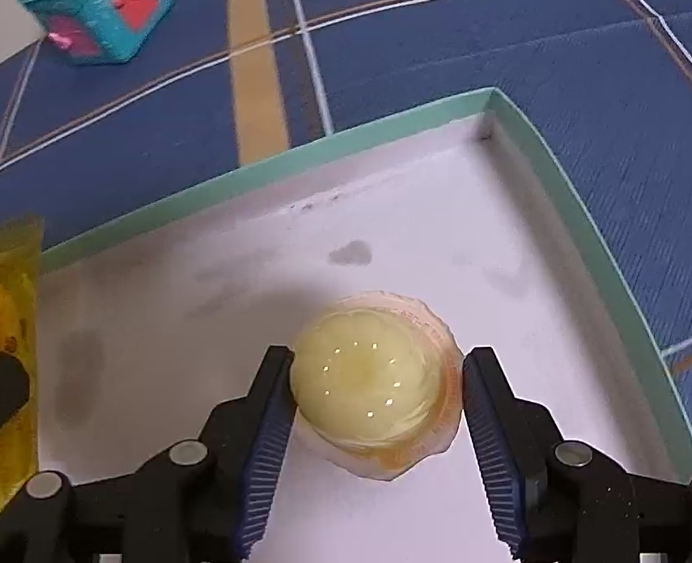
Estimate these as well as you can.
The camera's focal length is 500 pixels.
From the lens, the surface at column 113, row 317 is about two hundred thirteen millimetres away.
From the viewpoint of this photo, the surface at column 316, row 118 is two hundred thirty millimetres away.
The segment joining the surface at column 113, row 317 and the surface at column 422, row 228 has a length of one hundred forty-four millimetres.
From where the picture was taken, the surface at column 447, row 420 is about one hundred eight millimetres away.
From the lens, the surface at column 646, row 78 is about two hundred one millimetres away.
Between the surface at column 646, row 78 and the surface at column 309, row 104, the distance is one hundred seventy-three millimetres.
